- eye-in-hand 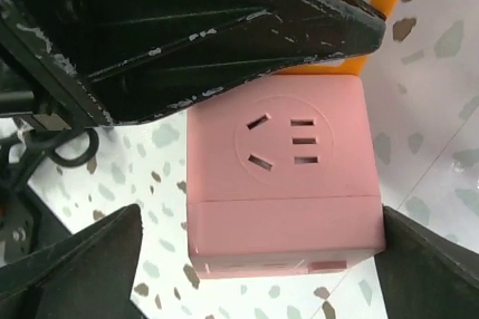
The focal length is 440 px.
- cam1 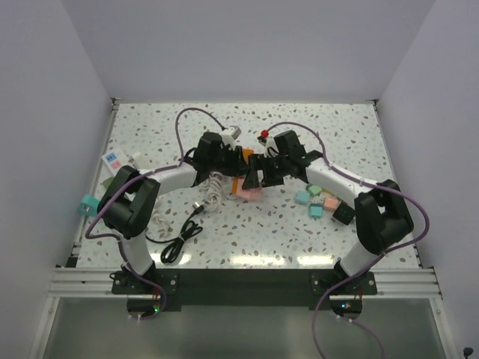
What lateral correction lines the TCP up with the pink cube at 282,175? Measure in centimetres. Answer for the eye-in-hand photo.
Right by 0.9 centimeters
